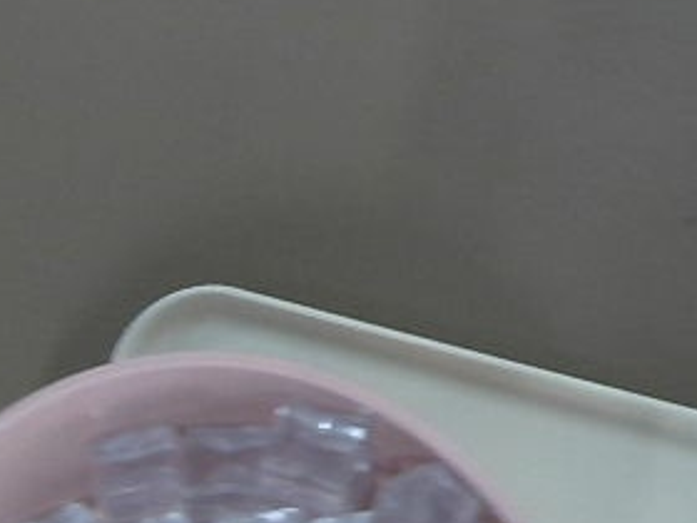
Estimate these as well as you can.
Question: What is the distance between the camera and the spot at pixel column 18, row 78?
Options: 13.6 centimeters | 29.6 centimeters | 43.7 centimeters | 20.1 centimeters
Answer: 43.7 centimeters

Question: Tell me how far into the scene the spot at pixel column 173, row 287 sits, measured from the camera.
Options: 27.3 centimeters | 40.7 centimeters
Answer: 40.7 centimeters

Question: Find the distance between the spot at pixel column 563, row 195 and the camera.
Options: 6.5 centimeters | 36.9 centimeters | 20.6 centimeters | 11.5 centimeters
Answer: 36.9 centimeters

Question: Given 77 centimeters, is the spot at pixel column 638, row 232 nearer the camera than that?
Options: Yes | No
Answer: Yes

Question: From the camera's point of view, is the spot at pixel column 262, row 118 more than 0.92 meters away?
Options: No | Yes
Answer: No

